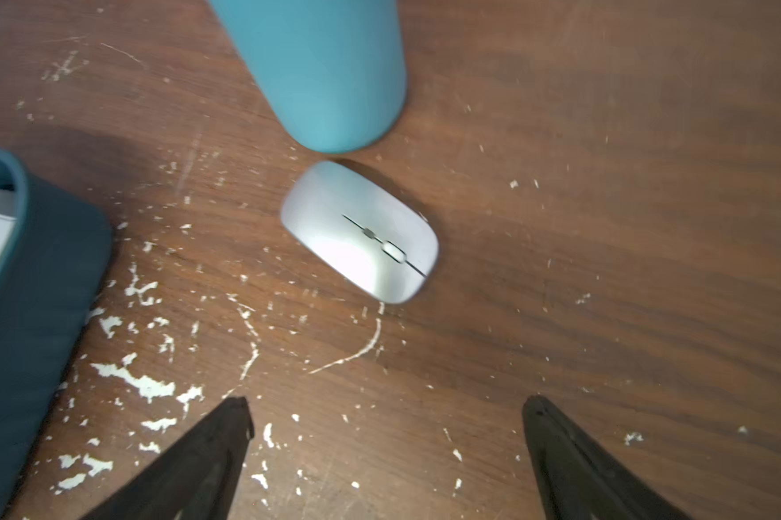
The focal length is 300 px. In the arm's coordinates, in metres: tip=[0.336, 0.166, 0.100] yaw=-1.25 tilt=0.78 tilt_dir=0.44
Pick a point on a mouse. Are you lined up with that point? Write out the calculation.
Mouse: pixel (358, 231)
Spot straight below the gripper: (398, 386)
Error right in the image ≈ -0.022 m
Error up in the image ≈ 0.085 m
Image right, in the arm's axes = (cos(yaw), sin(yaw)) = (cos(-1.25), sin(-1.25)) = (0.315, -0.949)
Image up, in the arm's axes = (-sin(yaw), cos(yaw)) = (0.949, 0.315)
Move = error right × image right + error up × image up = -0.022 × (0.315, -0.949) + 0.085 × (0.949, 0.315) = (0.074, 0.048) m
Target = tip + move = (0.336, 0.166) + (0.074, 0.048) = (0.410, 0.214) m
Distance to move = √(0.074² + 0.048²) = 0.088 m
Lined up (within 0.02 m)? 0.088 ≥ 0.02, so no
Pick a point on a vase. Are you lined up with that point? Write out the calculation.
Vase: pixel (322, 58)
Spot straight below the gripper: (398, 386)
Error right in the image ≈ -0.032 m
Error up in the image ≈ 0.152 m
Image right, in the arm's axes = (cos(yaw), sin(yaw)) = (cos(-1.25), sin(-1.25)) = (0.315, -0.949)
Image up, in the arm's axes = (-sin(yaw), cos(yaw)) = (0.949, 0.315)
Move = error right × image right + error up × image up = -0.032 × (0.315, -0.949) + 0.152 × (0.949, 0.315) = (0.134, 0.078) m
Target = tip + move = (0.336, 0.166) + (0.134, 0.078) = (0.470, 0.244) m
Distance to move = √(0.134² + 0.078²) = 0.155 m
Lined up (within 0.02 m)? 0.155 ≥ 0.02, so no
